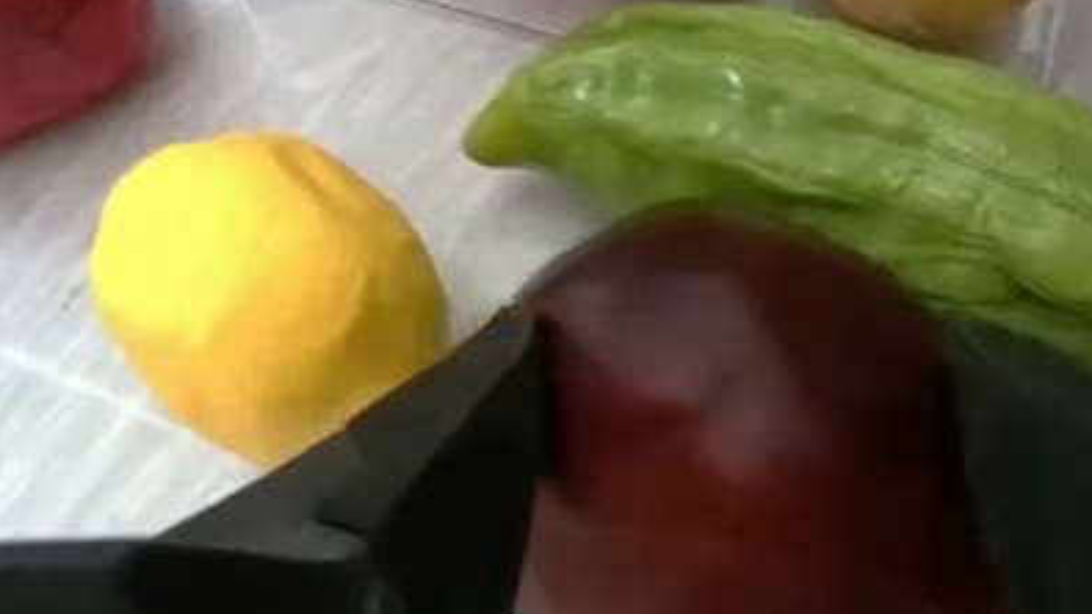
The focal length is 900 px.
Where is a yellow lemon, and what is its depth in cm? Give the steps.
Position in the image: (269, 286)
Edges: (133, 368), (383, 194)
Size in the image = sqrt((383 - 133)^2 + (368 - 194)^2) = 305 px
True size ≈ 4.4 cm
Distance = focal length * true size / size in the image = 900 * 4.4 / 305 = 13.0 cm
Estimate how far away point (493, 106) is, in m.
0.151
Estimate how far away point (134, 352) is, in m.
0.132
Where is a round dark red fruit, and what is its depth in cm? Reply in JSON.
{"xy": [745, 427], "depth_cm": 9.0}
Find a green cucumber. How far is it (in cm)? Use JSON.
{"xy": [858, 167], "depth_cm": 12.5}
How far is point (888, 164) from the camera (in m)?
0.124
